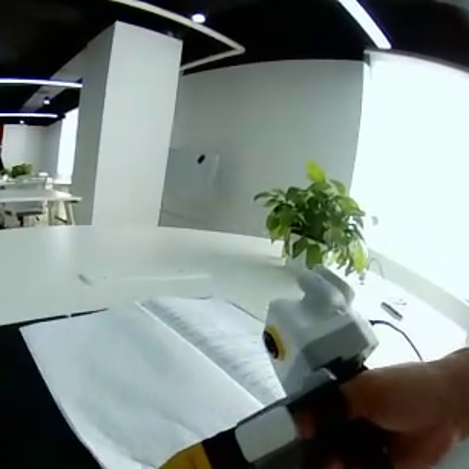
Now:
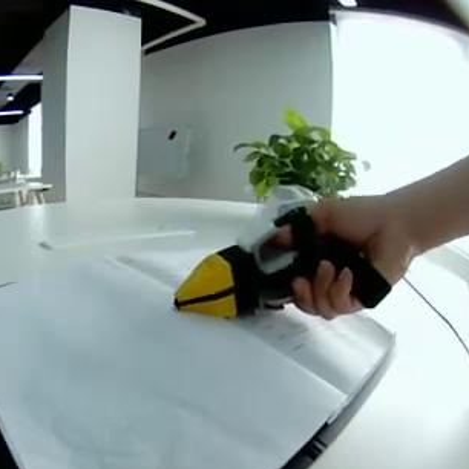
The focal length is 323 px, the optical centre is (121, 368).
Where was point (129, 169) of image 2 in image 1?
[157, 189]
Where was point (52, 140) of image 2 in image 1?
[85, 151]
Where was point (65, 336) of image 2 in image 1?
[108, 370]
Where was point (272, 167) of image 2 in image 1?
[287, 217]
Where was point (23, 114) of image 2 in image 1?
[57, 118]
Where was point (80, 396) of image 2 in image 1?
[120, 414]
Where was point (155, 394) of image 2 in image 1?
[167, 418]
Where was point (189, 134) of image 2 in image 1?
[217, 159]
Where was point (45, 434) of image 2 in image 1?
[99, 435]
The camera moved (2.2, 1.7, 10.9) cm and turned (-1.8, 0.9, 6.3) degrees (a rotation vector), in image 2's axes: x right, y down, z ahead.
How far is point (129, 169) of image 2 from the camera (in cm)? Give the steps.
In image 1: (157, 189)
Lens distortion: too large to triangulate
Estimated depth: about 270.2 cm
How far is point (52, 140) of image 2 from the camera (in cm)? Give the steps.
In image 1: (85, 151)
Lens distortion: too large to triangulate
Estimated depth: about 236.0 cm
